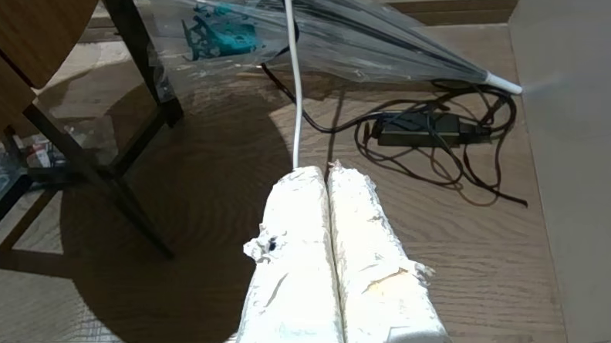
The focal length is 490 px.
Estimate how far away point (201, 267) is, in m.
0.686
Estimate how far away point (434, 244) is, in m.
0.665
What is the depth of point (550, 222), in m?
0.643
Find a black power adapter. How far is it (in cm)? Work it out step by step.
Position in the image: (401, 128)
Opposite edges: (373, 129), (490, 129)
Apparent size = 490 − 373 = 117 px
Physical size ≈ 16.8 cm
Distance = focal length × physical size ÷ apparent size = 490 × 16.8 ÷ 117 = 70.4 cm
